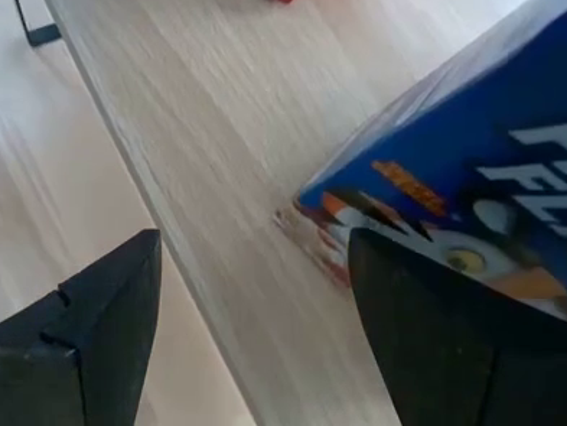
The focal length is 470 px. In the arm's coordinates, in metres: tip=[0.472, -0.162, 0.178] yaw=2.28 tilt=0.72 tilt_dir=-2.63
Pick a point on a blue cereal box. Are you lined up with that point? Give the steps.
Blue cereal box: at (504, 172)
Spot straight below the gripper: (232, 265)
Offset right in the picture ≈ 0.023 m
Offset up in the picture ≈ 0.002 m
Picture right, in the arm's axes = (cos(yaw), sin(yaw)) = (cos(2.28), sin(2.28)) = (-0.651, 0.759)
Picture up, in the arm's axes = (-sin(yaw), cos(yaw)) = (-0.759, -0.651)
Move = offset right × picture right + offset up × picture up = 0.023 × (-0.651, 0.759) + 0.002 × (-0.759, -0.651) = (-0.016, 0.016) m
New position = tip + move = (0.472, -0.162) + (-0.016, 0.016) = (0.456, -0.146) m
Distance to move = √((-0.016)² + 0.016²) = 0.023 m
Lined up (within 0.02 m)? 0.023 ≥ 0.02, so no
